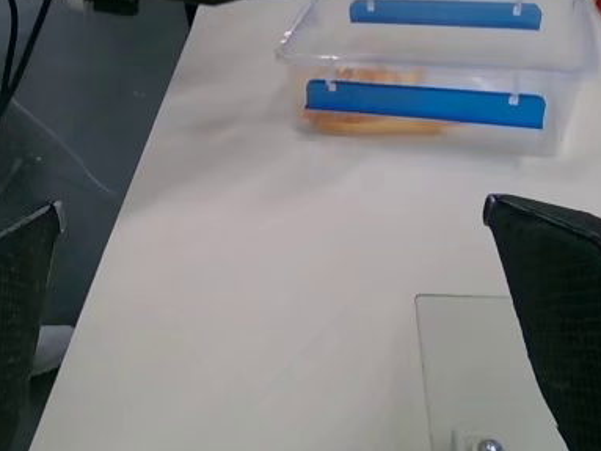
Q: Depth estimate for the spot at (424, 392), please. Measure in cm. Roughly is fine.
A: 28 cm
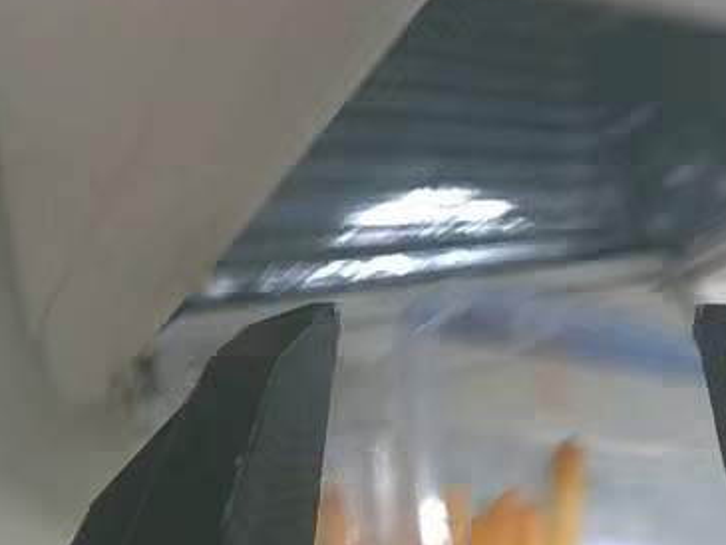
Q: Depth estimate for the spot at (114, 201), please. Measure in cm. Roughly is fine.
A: 13 cm
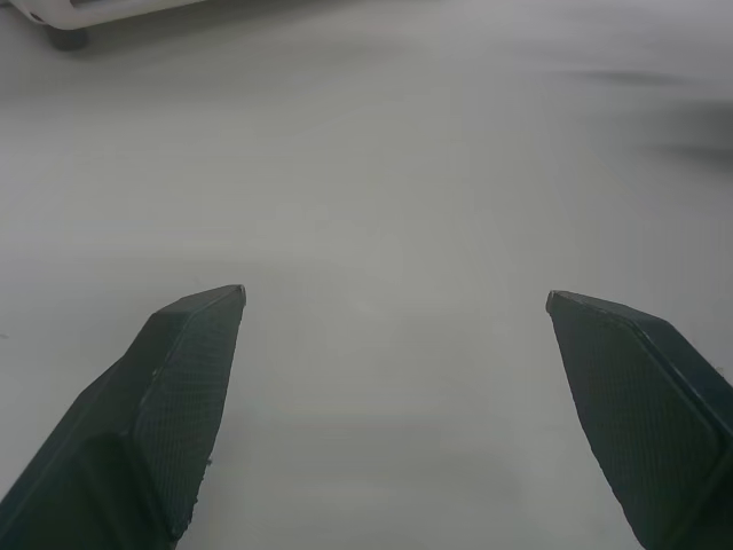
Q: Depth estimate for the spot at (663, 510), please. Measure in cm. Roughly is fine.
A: 6 cm
